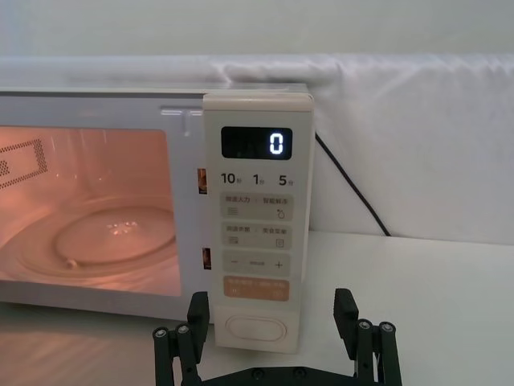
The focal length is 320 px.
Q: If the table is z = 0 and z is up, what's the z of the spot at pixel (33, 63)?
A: About 0.271 meters.
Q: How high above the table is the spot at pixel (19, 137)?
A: About 0.169 meters.
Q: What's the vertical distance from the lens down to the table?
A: About 0.270 meters.
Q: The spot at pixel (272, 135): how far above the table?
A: About 0.224 meters.
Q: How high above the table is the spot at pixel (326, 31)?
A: About 0.325 meters.
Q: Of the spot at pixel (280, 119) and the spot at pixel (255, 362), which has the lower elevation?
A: The spot at pixel (255, 362).
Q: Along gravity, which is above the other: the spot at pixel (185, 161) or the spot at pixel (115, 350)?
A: The spot at pixel (185, 161).
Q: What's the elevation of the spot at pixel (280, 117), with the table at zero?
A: About 0.237 meters.
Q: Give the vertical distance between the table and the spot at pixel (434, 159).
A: About 0.141 meters.
